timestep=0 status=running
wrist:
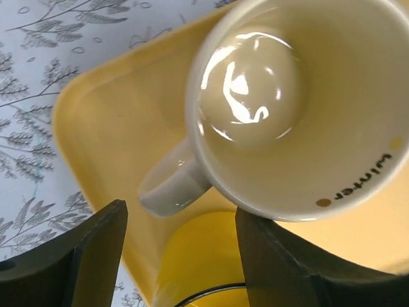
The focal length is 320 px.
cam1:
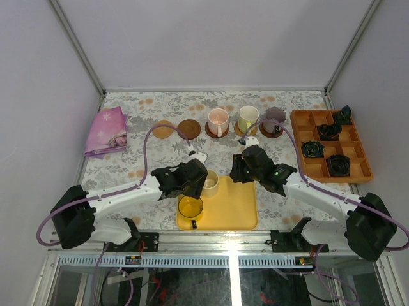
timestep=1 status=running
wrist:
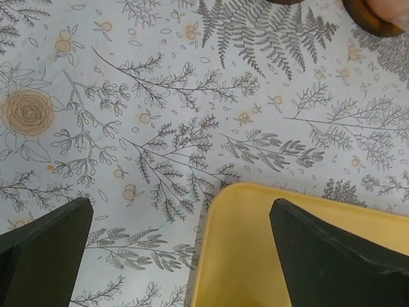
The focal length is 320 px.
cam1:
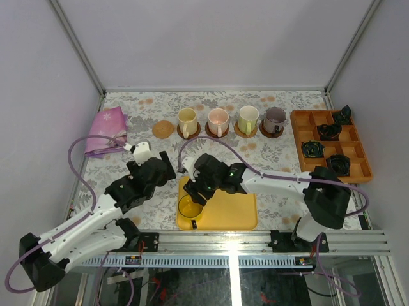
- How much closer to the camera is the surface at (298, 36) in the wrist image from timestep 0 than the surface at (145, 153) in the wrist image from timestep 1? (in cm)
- 13.5 centimetres
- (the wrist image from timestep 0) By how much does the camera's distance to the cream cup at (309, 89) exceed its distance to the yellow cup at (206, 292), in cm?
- 2.6 centimetres
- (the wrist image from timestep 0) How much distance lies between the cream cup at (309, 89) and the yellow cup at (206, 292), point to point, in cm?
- 10.6 centimetres
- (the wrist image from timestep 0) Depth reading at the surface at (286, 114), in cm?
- 16.2 centimetres
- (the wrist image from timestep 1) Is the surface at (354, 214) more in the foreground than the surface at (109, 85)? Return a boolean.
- false
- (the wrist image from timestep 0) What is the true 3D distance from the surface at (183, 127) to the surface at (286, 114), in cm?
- 6.6 centimetres
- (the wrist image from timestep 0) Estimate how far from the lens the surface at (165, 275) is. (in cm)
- 16.9 centimetres
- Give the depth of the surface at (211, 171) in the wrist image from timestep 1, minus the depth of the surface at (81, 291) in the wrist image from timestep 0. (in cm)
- 21.0 centimetres
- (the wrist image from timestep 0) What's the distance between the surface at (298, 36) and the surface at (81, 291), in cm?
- 13.3 centimetres
